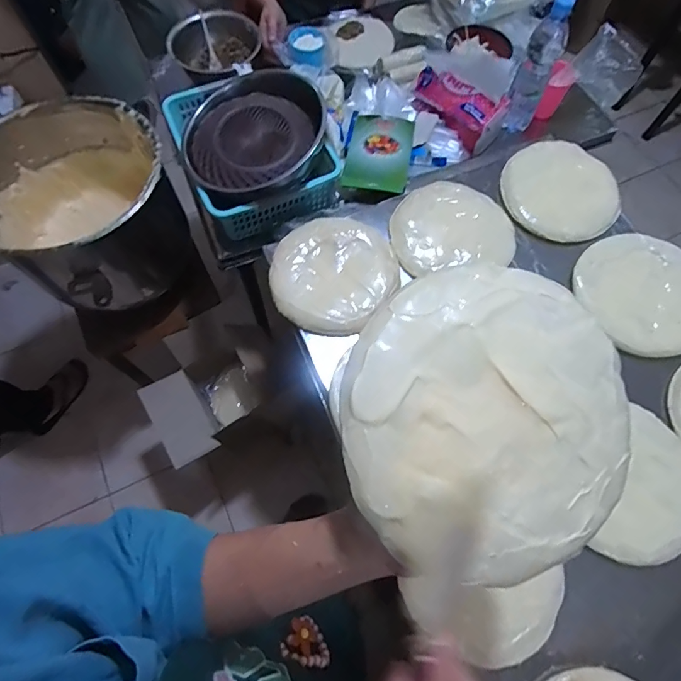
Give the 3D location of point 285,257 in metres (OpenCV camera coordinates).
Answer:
(-0.087, -0.131, 0.677)

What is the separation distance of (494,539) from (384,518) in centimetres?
6.7

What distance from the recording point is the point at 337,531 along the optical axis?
272 millimetres

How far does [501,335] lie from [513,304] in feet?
0.074

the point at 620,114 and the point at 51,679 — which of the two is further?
the point at 620,114

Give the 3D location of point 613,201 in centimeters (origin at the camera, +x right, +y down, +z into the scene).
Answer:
(46.7, -23.8, 73.4)

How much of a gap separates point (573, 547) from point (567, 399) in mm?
89

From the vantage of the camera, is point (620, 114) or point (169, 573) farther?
point (620, 114)

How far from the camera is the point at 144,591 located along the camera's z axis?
0.304 metres

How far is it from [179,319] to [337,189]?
0.502m

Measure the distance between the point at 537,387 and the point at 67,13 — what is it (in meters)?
1.779

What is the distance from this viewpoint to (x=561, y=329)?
10.71 inches

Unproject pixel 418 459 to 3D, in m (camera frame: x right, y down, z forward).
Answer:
(0.043, 0.066, 0.237)

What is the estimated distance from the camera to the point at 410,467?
236 millimetres

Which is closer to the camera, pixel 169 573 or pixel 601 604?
pixel 169 573

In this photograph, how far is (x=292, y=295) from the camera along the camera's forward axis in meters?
0.662

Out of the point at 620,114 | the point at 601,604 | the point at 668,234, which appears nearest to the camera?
the point at 601,604

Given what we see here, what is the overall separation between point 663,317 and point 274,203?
0.644 m

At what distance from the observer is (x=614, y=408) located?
0.280 m

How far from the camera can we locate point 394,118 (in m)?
0.827

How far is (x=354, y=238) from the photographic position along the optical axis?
67.5 cm

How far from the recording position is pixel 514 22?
0.963 m

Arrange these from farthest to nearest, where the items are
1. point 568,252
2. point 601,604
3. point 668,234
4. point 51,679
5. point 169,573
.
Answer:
point 668,234
point 568,252
point 601,604
point 169,573
point 51,679
